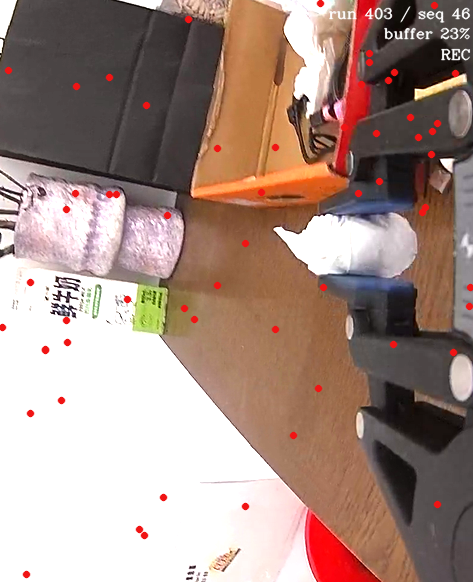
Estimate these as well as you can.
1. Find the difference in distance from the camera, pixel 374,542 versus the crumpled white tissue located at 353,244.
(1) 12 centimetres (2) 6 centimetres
1
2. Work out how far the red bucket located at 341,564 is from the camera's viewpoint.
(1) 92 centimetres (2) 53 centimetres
1
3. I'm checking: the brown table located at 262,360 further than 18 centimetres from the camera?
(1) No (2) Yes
2
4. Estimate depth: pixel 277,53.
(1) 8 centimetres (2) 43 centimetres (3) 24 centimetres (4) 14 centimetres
2
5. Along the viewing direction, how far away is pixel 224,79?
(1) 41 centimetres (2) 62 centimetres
1
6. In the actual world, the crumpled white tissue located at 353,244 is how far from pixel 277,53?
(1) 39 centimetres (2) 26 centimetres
1
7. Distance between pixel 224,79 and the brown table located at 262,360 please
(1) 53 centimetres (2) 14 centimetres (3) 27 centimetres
3
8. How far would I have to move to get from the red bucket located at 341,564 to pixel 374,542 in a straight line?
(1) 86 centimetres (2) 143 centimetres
1
